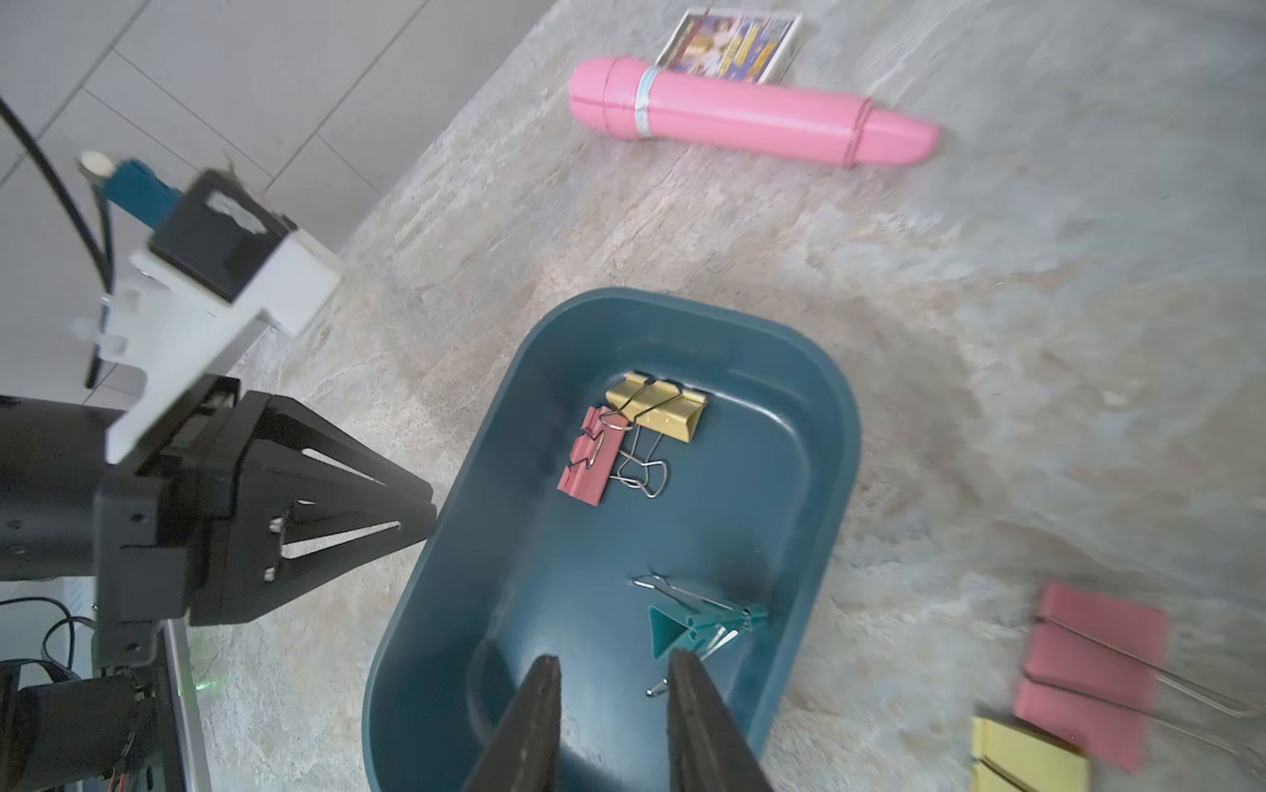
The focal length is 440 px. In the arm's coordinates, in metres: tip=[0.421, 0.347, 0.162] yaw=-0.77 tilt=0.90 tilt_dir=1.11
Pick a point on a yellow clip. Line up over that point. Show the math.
Yellow clip: at (1026, 760)
Going straight down, the gripper lands at: (704, 644)
Offset right in the picture ≈ 0.107 m
Offset up in the picture ≈ -0.033 m
Picture right, in the arm's axes = (cos(yaw), sin(yaw)) = (cos(-0.77), sin(-0.77)) = (0.718, -0.696)
Picture up, in the arm's axes = (-sin(yaw), cos(yaw)) = (0.696, 0.718)
Move = offset right × picture right + offset up × picture up = 0.107 × (0.718, -0.696) + (-0.033) × (0.696, 0.718) = (0.054, -0.098) m
Target = tip + move = (0.421, 0.347) + (0.054, -0.098) = (0.475, 0.249) m
Distance to move = √(0.054² + (-0.098)²) = 0.112 m
Lined up before moving (within 0.02 m)? 0.112 ≥ 0.02, so no
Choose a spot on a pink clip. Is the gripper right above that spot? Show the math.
Pink clip: at (595, 449)
Going straight down, the gripper lands at: (704, 644)
Offset right in the picture ≈ -0.060 m
Offset up in the picture ≈ 0.091 m
Picture right, in the arm's axes = (cos(yaw), sin(yaw)) = (cos(-0.77), sin(-0.77)) = (0.718, -0.696)
Picture up, in the arm's axes = (-sin(yaw), cos(yaw)) = (0.696, 0.718)
Move = offset right × picture right + offset up × picture up = -0.060 × (0.718, -0.696) + 0.091 × (0.696, 0.718) = (0.020, 0.107) m
Target = tip + move = (0.421, 0.347) + (0.020, 0.107) = (0.441, 0.454) m
Distance to move = √(0.020² + 0.107²) = 0.109 m
Lined up (within 0.02 m)? 0.109 ≥ 0.02, so no
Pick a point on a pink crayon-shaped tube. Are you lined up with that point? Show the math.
Pink crayon-shaped tube: at (630, 100)
Going straight down, the gripper lands at: (704, 644)
Offset right in the picture ≈ -0.027 m
Offset up in the picture ≈ 0.307 m
Picture right, in the arm's axes = (cos(yaw), sin(yaw)) = (cos(-0.77), sin(-0.77)) = (0.718, -0.696)
Picture up, in the arm's axes = (-sin(yaw), cos(yaw)) = (0.696, 0.718)
Move = offset right × picture right + offset up × picture up = -0.027 × (0.718, -0.696) + 0.307 × (0.696, 0.718) = (0.194, 0.239) m
Target = tip + move = (0.421, 0.347) + (0.194, 0.239) = (0.615, 0.586) m
Distance to move = √(0.194² + 0.239²) = 0.308 m
Lined up (within 0.02 m)? 0.308 ≥ 0.02, so no
